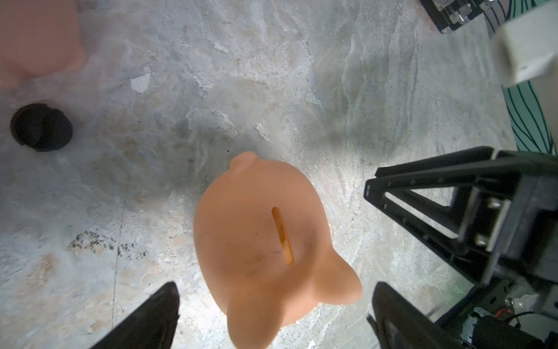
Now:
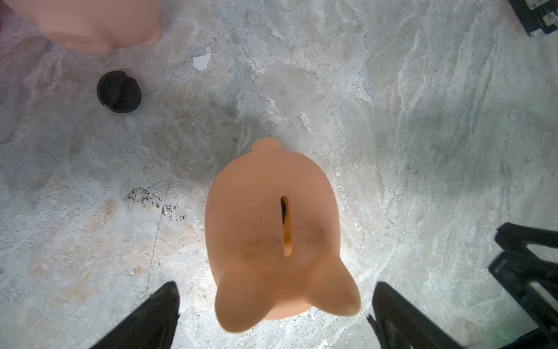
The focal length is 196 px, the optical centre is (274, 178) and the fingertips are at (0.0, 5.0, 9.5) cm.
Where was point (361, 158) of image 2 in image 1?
[320, 159]
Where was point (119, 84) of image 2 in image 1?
[41, 118]
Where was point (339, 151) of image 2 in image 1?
[298, 155]
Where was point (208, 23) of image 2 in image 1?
[142, 41]
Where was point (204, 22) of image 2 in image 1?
[138, 40]
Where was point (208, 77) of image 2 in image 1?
[151, 98]
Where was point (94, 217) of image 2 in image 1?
[30, 277]
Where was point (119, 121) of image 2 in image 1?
[47, 160]
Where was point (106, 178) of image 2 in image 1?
[40, 229]
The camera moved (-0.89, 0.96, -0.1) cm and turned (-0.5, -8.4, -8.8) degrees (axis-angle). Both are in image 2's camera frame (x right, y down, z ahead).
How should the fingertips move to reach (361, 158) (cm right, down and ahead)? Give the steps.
In image 1: (320, 159)
Lens distortion: small
Without the rotation = (320, 159) rotated by (0.5, 8.4, 8.8) degrees = (354, 166)
Shift in y = 166 - 158 = 8 px, too small to triangulate
Depth ≈ 23.2 cm
Right of the camera ≈ 10.4 cm
Down from the camera ≈ -2.2 cm
From the fingertips = (right, down, depth) - fingertips = (10.4, -2.2, 23.2) - (0.0, 5.0, 9.5) = (10.4, -7.2, 13.7) cm
Between the fingers? no
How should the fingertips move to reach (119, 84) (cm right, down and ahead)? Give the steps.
In image 1: (41, 118)
Lens distortion: small, but non-square pixels can throw off triangulation
Depth ≈ 18.4 cm
Right of the camera ≈ -14.6 cm
Down from the camera ≈ -8.3 cm
From the fingertips = (right, down, depth) - fingertips = (-14.6, -8.3, 18.4) - (0.0, 5.0, 9.5) = (-14.6, -13.3, 8.9) cm
Between the fingers? no
